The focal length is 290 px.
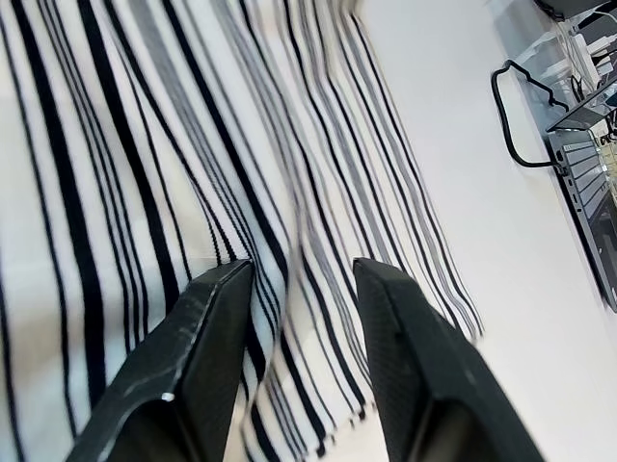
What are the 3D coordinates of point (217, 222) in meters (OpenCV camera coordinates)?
(-0.029, -0.008, 0.095)

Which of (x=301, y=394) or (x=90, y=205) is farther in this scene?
(x=301, y=394)

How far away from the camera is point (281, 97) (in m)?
0.131

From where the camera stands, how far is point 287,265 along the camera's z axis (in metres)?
0.109

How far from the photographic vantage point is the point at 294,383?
103mm

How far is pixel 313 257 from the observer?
121 mm

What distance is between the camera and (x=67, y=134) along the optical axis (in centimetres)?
7.3

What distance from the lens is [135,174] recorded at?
8.3 cm

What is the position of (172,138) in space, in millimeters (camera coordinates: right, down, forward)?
(-43, -35, 93)

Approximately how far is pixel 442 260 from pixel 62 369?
191mm

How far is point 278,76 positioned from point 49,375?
0.133 meters

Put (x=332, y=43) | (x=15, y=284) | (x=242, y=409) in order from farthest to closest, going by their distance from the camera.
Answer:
(x=332, y=43) > (x=242, y=409) > (x=15, y=284)

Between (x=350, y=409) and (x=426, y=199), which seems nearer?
(x=350, y=409)

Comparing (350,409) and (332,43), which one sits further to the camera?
(332,43)

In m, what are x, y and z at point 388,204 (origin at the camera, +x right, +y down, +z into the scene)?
(0.047, -0.025, 0.170)

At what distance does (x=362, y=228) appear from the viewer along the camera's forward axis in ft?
0.494

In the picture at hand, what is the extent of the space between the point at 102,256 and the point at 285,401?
0.072m

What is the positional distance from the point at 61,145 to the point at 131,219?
2.3 centimetres

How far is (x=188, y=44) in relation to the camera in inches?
4.08

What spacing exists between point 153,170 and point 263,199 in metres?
0.036

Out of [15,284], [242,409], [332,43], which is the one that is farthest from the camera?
[332,43]

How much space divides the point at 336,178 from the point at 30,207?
0.115 m

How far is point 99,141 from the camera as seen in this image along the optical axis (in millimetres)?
79
